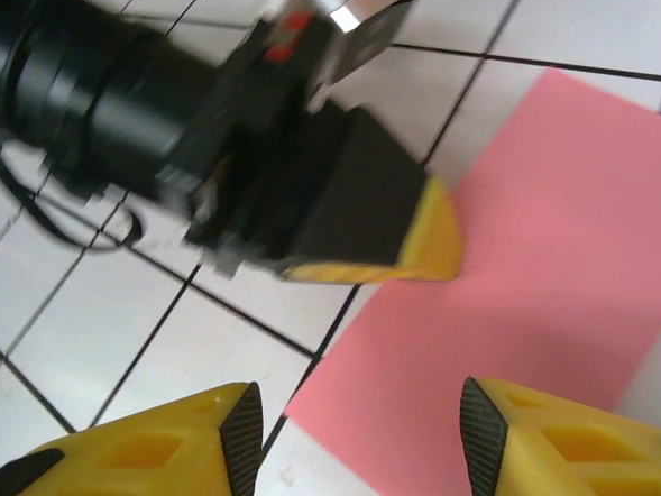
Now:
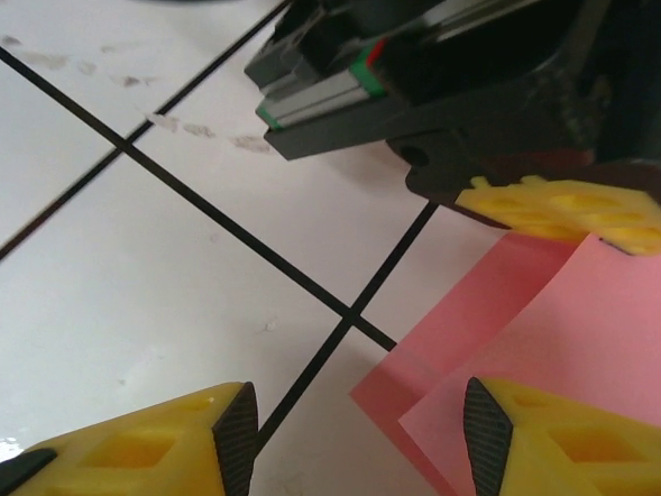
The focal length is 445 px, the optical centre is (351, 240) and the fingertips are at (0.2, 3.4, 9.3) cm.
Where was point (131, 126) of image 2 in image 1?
[190, 270]
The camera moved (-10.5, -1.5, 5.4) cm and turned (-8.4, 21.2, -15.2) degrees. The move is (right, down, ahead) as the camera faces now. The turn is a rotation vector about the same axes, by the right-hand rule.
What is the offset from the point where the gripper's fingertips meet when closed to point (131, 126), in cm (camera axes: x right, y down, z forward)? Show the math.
Same point in image 1: (190, 270)
Lens distortion: small
Without the rotation = (190, 270) rotated by (8.4, -21.2, 15.2) degrees = (-31, 123)
Parallax in x = -31 - 131 = -162 px
Pixels from centre = -31 - 351 = -382 px
Depth = (focal length * move right - pixels from centre * move ahead) / parallax = (445 * (-10.5) - (-382) * 5.4) / (-162) = (-4672.5 - (-2062.8)) / (-162) = -2609.7 / (-162) = 16.1 cm
Right of the camera = (x - centre x) * depth / focal length = (131 - 351) * 16.1 / 445 = -8.0 cm
Down from the camera = (y - centre y) * depth / focal length = (126 - 240) * 16.1 / 445 = -4.1 cm
Offset = (right, down, depth) - fingertips = (-8.0, -4.1, 16.1) - (0.2, 3.4, 9.3) = (-8.2, -7.5, 6.8) cm
If I closed now, would that point be between the fingertips? no
